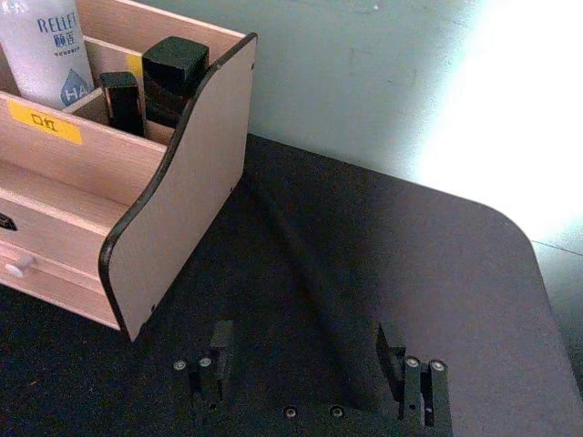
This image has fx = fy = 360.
[request] quick q: the spot at pixel (80,331) farther from cam than the spot at pixel (485,292)? (yes/no)
[reply] No
[request] What is the depth value of the spot at pixel (56,181)?
[reply] 255 mm
[request] Tell me the distance from the viewpoint to the spot at pixel (496,120).
[reply] 358 mm
